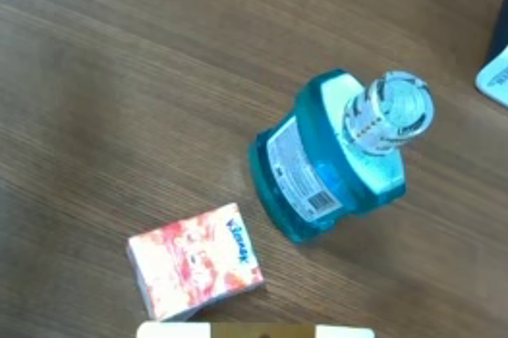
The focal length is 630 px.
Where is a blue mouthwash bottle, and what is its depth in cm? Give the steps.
Location: (327, 159)
Opposite edges: (314, 80), (372, 206)
Size in the image = sqrt((372 - 314)**2 + (206 - 80)**2) = 139 px
Real size ~ 7.1 cm
Depth = focal length * real size / size in the image = 630 * 7.1 / 139 = 32.2 cm
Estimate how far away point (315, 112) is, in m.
0.322
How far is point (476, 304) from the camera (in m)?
0.454
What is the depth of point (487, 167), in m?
0.492
